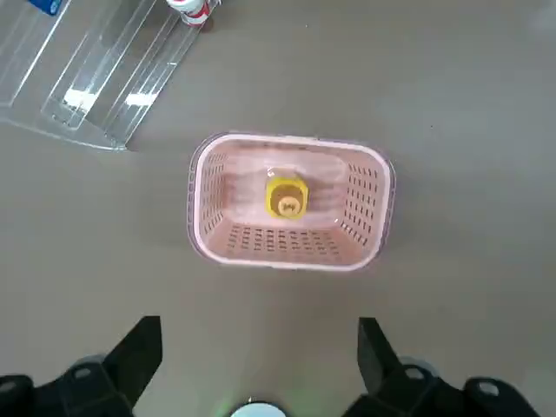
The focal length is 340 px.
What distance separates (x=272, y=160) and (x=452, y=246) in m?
0.421

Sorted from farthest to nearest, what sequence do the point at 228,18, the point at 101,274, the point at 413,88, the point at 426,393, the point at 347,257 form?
the point at 101,274
the point at 413,88
the point at 228,18
the point at 347,257
the point at 426,393

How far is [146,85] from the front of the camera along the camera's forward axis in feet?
1.993

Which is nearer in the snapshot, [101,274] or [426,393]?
[426,393]

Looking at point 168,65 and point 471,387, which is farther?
point 168,65

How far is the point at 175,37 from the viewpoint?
0.591 metres

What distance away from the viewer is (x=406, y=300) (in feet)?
2.399

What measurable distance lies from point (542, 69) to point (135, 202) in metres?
0.825

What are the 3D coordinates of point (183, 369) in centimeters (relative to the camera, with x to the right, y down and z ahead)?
(-21.1, 34.5, 74.0)

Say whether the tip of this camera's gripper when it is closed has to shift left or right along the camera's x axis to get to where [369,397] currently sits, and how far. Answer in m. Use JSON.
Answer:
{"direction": "right", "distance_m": 0.030}

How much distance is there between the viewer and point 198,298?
705 mm

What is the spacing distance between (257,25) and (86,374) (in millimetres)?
631

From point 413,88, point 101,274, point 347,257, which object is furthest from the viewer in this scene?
point 101,274

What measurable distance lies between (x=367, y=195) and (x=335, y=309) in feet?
0.959

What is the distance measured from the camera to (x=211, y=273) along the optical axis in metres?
0.695

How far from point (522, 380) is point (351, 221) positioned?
609mm

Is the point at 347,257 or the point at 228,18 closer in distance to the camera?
the point at 347,257

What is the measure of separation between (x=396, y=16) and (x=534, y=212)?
1.610ft

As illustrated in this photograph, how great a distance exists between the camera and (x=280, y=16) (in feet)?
1.956

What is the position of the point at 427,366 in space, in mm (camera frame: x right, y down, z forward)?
(342, 352, 771)

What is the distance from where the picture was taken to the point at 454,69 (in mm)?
632

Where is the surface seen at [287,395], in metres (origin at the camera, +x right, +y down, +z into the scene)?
(0.020, 0.418, 0.768)

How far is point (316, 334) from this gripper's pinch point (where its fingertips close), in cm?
62.8

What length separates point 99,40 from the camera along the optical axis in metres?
0.584

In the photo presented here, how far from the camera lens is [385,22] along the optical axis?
60.8cm

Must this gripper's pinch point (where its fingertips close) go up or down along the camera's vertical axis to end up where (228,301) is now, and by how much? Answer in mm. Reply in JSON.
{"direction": "down", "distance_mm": 136}

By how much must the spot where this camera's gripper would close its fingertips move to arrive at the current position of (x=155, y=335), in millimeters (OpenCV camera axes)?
(-41, -2, -23)
